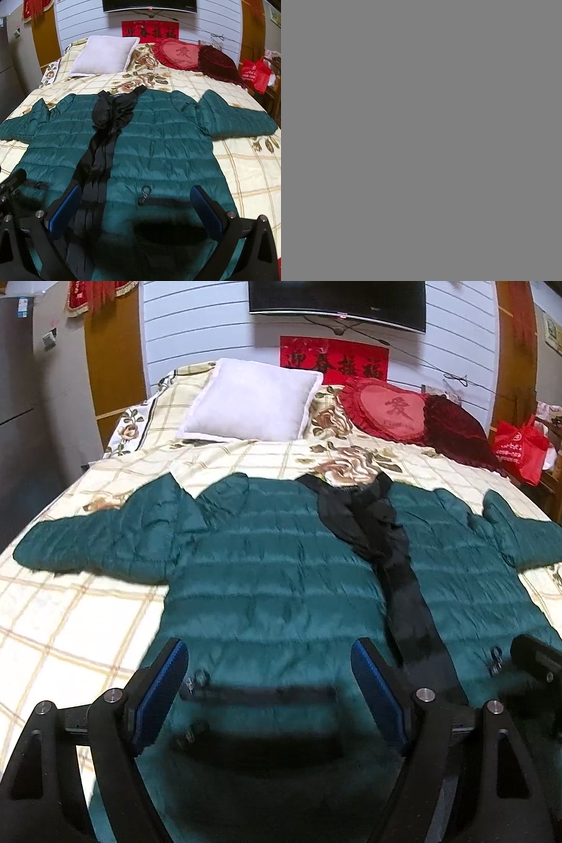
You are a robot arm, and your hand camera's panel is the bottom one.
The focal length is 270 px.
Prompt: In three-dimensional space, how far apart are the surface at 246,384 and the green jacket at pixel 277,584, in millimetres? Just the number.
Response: 777

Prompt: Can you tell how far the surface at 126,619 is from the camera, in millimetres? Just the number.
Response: 245

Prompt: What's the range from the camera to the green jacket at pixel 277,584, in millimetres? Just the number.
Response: 245

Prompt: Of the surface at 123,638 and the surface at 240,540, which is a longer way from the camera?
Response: surface at 240,540

